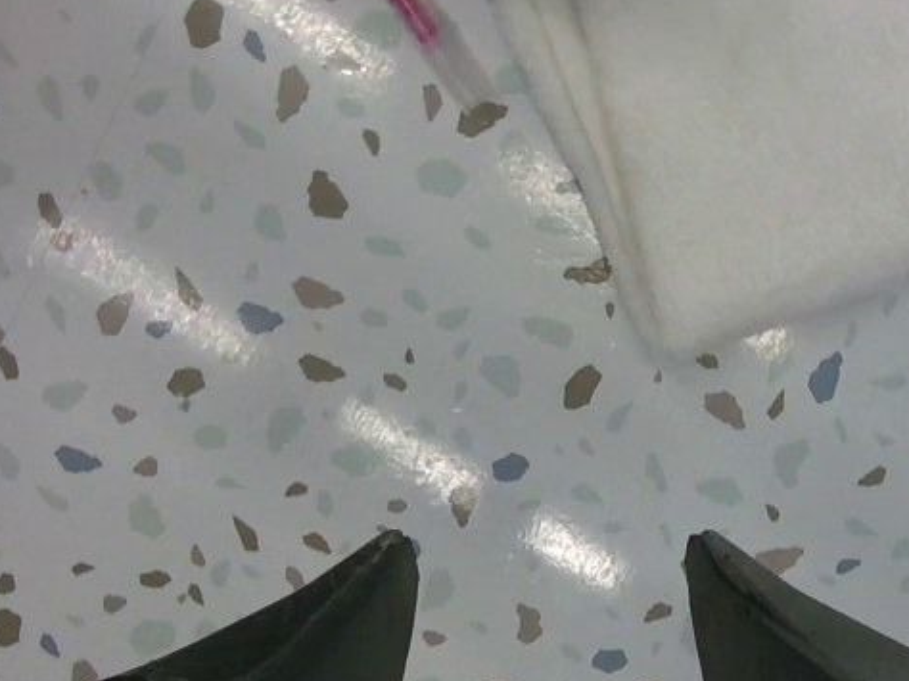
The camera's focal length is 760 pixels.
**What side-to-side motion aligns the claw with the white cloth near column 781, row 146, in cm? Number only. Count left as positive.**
-8.1

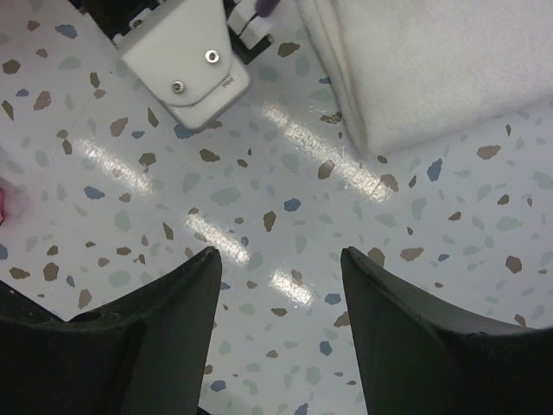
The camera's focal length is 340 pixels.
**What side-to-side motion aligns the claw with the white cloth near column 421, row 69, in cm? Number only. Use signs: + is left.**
-11.4

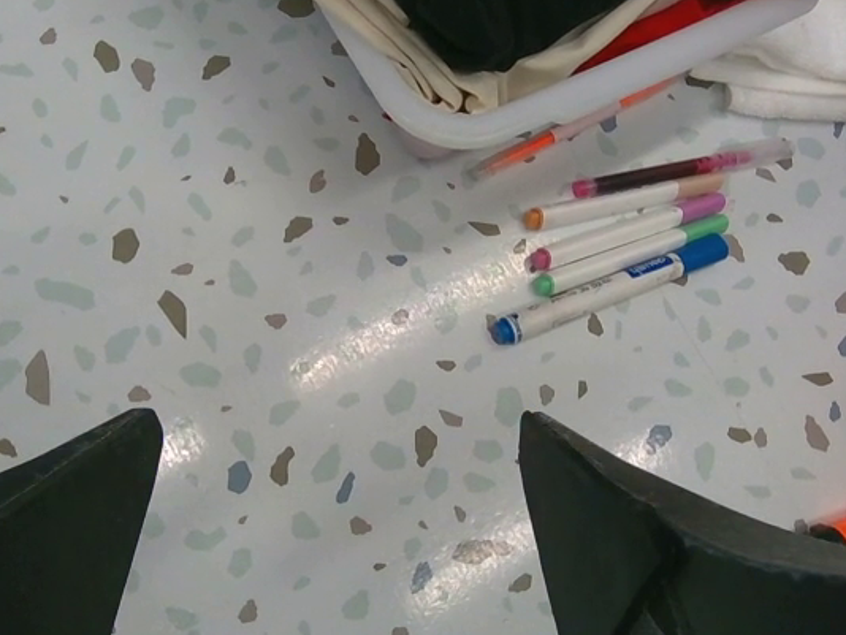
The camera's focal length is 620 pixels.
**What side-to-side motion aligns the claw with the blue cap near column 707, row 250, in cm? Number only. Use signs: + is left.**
-19.8

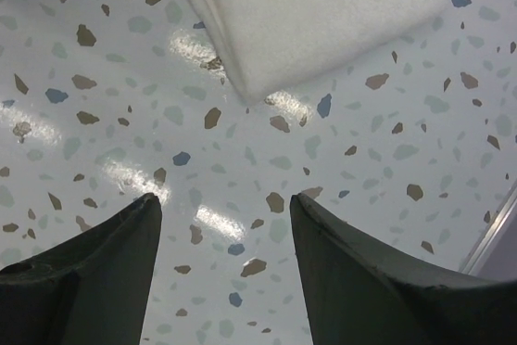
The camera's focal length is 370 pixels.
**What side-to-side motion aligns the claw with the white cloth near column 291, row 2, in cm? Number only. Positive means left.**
-5.1

